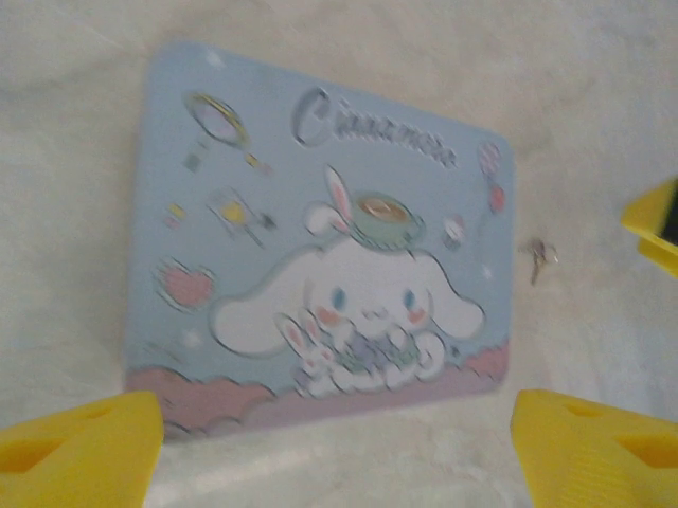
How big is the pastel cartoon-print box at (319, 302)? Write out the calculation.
Physical size: about 12.6 cm
Endpoints: (312, 420), (333, 85)
Size in the image = sqrt((333 - 312)^2 + (420 - 85)^2) = 336 px
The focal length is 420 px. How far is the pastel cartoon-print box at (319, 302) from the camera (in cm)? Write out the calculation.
Depth = focal length * physical size / size in the image = 420 * 12.6 / 336 = 15.8 cm
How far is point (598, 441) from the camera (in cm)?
6.7
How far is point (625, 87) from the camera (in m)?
0.424
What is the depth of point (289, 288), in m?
0.149
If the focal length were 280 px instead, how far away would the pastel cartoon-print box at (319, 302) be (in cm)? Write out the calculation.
Depth = focal length * physical size / size in the image = 280 * 12.6 / 336 = 10.5 cm
